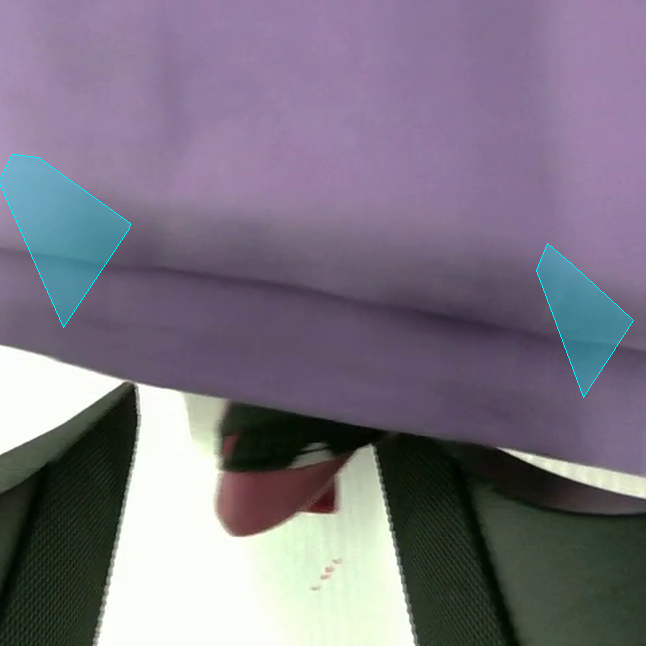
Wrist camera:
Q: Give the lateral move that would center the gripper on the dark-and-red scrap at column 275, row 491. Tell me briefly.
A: Around 0.2 inches to the right.
